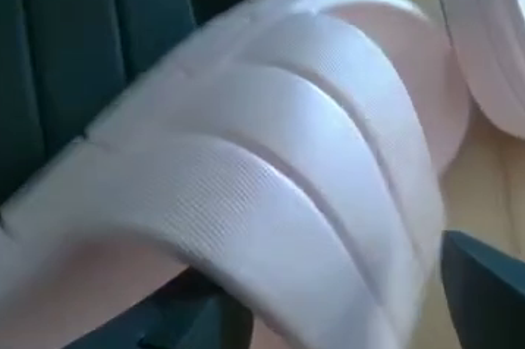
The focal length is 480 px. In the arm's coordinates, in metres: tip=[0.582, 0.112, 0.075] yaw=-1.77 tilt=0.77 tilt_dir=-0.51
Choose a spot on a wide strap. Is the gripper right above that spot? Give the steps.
Wide strap: at (274, 186)
Where the gripper would land: (363, 252)
Gap right in the image ≈ -0.025 m
Gap up in the image ≈ 0.006 m
Image right, in the arm's axes = (cos(yaw), sin(yaw)) = (cos(-1.77), sin(-1.77)) = (-0.198, -0.980)
Image up, in the arm's axes = (-sin(yaw), cos(yaw)) = (0.980, -0.198)
Move = gap right × image right + gap up × image up = -0.025 × (-0.198, -0.980) + 0.006 × (0.980, -0.198) = (0.011, 0.023) m
Goal = tip + move = (0.582, 0.112) + (0.011, 0.023) = (0.593, 0.135) m
Distance to move = √(0.011² + 0.023²) = 0.025 m
Lined up (within 0.02 m)? 0.025 ≥ 0.02, so no
